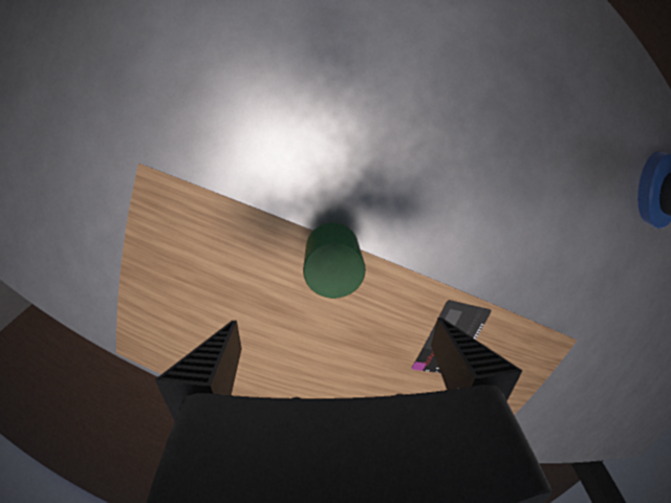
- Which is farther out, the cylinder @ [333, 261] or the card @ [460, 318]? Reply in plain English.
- The card, by depth.
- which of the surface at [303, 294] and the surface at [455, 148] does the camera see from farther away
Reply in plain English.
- Probably the surface at [303, 294].
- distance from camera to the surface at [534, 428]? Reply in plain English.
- It's roughly 38.3 centimeters from the lens.
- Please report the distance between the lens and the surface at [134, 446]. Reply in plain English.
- 173.8 centimeters or so.
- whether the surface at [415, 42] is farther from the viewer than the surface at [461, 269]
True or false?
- false
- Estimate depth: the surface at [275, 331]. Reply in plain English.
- Roughly 28.2 centimeters.
